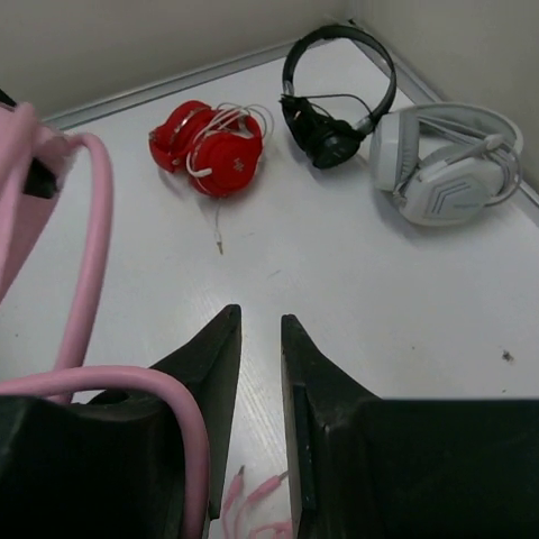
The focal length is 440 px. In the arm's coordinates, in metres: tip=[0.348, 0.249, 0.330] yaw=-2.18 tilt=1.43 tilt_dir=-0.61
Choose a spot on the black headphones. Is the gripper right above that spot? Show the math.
Black headphones: pixel (329, 140)
Going straight down, the gripper lands at: (278, 464)
Error right in the picture ~ 0.064 m
Error up in the picture ~ 0.359 m
Picture right, in the arm's axes = (cos(yaw), sin(yaw)) = (cos(-2.18), sin(-2.18)) = (-0.572, -0.820)
Picture up, in the arm's axes = (-sin(yaw), cos(yaw)) = (0.820, -0.572)
Move = error right * picture right + error up * picture up = 0.064 * (-0.572, -0.820) + 0.359 * (0.820, -0.572) = (0.258, -0.258) m
New position = tip + move = (0.348, 0.249) + (0.258, -0.258) = (0.606, -0.009) m
Distance to move = sqrt(0.258**2 + (-0.258)**2) = 0.365 m
Lined up (within 0.02 m)? 0.365 >= 0.02, so no
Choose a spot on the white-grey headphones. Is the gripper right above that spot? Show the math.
White-grey headphones: pixel (439, 190)
Going straight down, the gripper lands at: (278, 464)
Error right in the picture ~ 0.178 m
Error up in the picture ~ 0.266 m
Picture right, in the arm's axes = (cos(yaw), sin(yaw)) = (cos(-2.18), sin(-2.18)) = (-0.572, -0.820)
Picture up, in the arm's axes = (-sin(yaw), cos(yaw)) = (0.820, -0.572)
Move = error right * picture right + error up * picture up = 0.178 * (-0.572, -0.820) + 0.266 * (0.820, -0.572) = (0.116, -0.298) m
New position = tip + move = (0.348, 0.249) + (0.116, -0.298) = (0.464, -0.049) m
Distance to move = sqrt(0.116**2 + (-0.298)**2) = 0.320 m
Lined up (within 0.02 m)? 0.320 >= 0.02, so no
